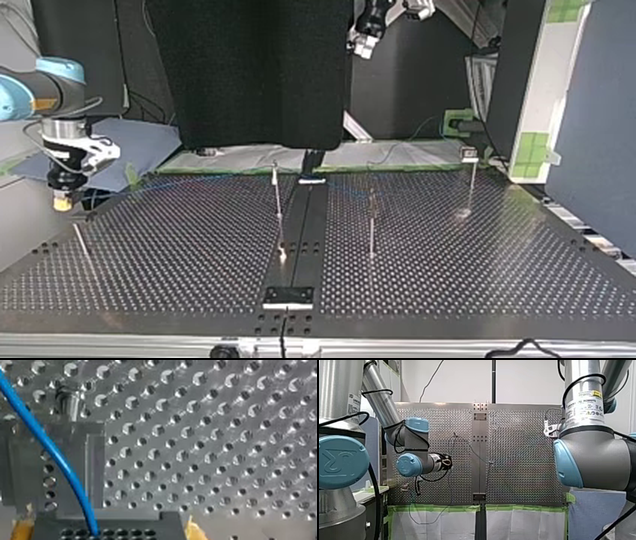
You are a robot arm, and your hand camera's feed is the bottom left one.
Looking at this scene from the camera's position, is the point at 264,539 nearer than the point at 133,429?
No

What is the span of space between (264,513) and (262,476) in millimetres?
39

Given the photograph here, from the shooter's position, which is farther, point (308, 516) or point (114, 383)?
point (308, 516)

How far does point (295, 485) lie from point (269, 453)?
0.127ft

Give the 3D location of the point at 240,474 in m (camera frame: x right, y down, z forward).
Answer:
(0.059, 0.018, 0.338)

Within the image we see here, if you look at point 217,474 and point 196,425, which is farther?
point 217,474

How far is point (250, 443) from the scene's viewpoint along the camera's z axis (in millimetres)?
322

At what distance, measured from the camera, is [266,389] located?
0.297 m

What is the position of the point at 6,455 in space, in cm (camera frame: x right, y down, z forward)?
(-5.6, 0.2, 16.1)

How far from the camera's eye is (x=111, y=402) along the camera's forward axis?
0.959 feet

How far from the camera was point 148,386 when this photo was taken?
289 millimetres

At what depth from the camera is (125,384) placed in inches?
11.27

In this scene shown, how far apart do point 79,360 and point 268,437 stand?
13.8cm

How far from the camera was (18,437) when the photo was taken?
0.157 m

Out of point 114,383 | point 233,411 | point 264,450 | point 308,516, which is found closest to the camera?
point 114,383

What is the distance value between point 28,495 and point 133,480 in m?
0.166

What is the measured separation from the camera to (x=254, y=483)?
1.134 ft

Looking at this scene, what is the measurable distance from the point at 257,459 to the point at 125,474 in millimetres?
95

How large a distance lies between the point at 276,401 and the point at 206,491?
8.4 cm

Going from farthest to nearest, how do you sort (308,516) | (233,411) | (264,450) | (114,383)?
(308,516), (264,450), (233,411), (114,383)

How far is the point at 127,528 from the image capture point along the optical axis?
120 mm

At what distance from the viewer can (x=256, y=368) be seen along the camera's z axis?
28.8 cm

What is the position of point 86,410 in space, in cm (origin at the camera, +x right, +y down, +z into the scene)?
(-4.8, -2.6, 29.7)
